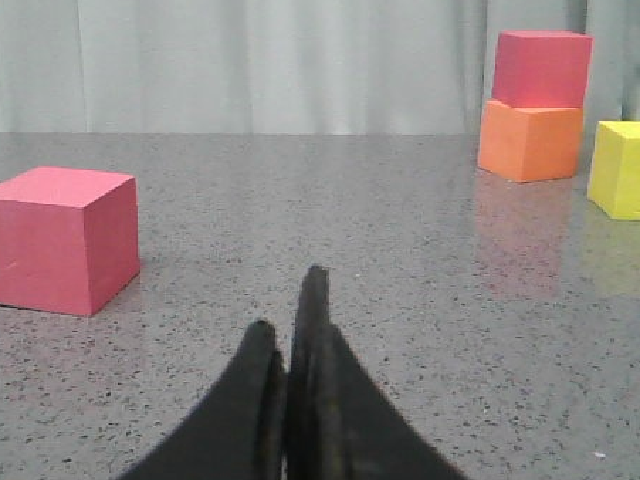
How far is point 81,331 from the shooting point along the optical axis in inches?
13.74

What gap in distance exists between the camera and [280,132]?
78.2 centimetres

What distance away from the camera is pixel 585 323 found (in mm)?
366

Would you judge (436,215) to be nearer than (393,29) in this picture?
Yes

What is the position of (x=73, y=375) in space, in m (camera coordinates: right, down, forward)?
(-0.110, 0.060, 0.312)

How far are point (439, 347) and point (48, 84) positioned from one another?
584mm

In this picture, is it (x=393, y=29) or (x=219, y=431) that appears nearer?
(x=219, y=431)

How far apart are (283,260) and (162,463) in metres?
0.364

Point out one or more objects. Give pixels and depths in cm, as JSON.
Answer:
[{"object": "lone red cube", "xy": [60, 239], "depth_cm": 35.0}]

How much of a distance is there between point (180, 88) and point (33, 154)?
0.564 feet

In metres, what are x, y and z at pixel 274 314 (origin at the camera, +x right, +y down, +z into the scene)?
(-0.024, 0.039, 0.369)

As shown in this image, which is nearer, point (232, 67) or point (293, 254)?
point (293, 254)

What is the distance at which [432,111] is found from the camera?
30.84 inches

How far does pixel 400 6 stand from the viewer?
73.9 centimetres

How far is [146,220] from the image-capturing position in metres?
0.502

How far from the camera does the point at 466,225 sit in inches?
19.90

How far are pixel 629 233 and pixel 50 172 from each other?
38.4 cm

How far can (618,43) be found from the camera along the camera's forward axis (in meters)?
0.758
